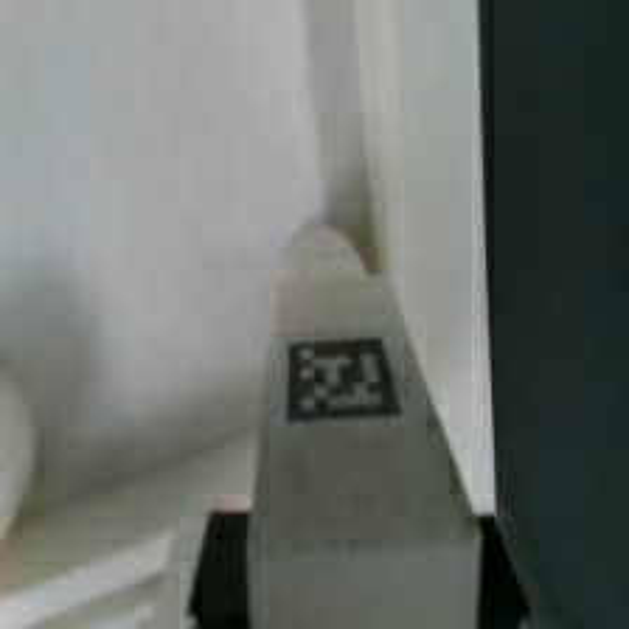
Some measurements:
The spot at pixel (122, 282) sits 143 millimetres from the camera.
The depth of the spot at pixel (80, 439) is 150 millimetres.
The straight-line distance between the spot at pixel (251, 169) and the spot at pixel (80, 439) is 77 millimetres.
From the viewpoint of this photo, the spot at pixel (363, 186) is 145 millimetres away.
